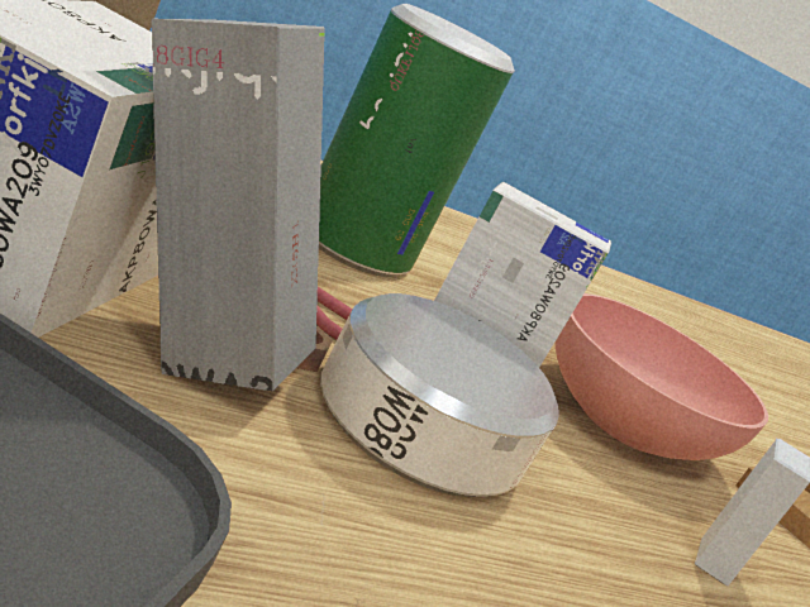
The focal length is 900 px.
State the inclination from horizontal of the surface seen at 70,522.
0°
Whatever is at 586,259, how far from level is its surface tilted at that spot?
90°
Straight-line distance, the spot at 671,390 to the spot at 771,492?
0.138 m
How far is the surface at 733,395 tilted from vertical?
9°
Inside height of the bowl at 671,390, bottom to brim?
0.033 m
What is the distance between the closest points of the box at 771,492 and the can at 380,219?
0.191 m
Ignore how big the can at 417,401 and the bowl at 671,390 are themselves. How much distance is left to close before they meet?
0.043 m
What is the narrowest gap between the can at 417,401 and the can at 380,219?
0.084 m
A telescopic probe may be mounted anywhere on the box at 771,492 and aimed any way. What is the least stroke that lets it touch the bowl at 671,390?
0.029 m
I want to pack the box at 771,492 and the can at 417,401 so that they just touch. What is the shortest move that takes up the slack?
0.075 m
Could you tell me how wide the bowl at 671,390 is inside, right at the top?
0.101 m
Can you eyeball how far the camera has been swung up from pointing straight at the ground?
69°
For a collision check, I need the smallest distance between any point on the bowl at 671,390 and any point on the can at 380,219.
0.079 m
